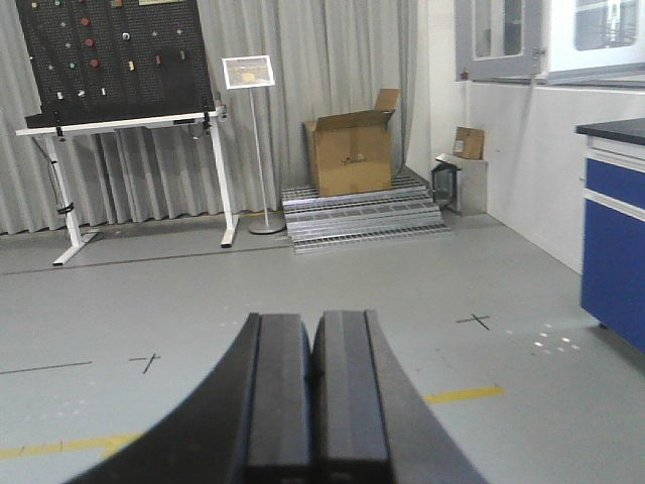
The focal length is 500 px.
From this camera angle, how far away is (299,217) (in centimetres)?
312.7

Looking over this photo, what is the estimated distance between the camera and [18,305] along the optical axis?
8.397 ft

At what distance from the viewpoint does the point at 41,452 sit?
4.886 ft

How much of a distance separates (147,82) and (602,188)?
236.1 centimetres

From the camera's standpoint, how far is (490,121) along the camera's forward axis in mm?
3125

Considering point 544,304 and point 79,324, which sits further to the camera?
point 79,324

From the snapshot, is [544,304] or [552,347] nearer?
[552,347]

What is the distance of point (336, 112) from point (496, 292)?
1.971m

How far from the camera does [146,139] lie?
11.756 ft

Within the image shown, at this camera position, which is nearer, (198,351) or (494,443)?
(494,443)

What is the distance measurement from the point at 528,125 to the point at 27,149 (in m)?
3.332

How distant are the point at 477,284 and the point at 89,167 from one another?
2815 mm

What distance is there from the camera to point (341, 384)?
90 millimetres

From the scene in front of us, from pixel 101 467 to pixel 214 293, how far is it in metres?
2.463

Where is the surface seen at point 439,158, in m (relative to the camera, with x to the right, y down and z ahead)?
(0.894, -0.423, 3.451)

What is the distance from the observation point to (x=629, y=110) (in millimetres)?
1857

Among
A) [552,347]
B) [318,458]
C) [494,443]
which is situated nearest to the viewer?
[318,458]

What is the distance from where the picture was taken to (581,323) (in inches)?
74.89

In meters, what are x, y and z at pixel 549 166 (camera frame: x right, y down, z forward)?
(1.192, -0.264, 2.497)

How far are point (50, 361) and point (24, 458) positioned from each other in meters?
0.569

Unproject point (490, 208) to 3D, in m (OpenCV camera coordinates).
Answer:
(1.187, -0.076, 3.299)

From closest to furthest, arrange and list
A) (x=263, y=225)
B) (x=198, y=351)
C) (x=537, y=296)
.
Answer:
(x=198, y=351) < (x=537, y=296) < (x=263, y=225)

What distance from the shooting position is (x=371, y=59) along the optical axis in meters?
3.566
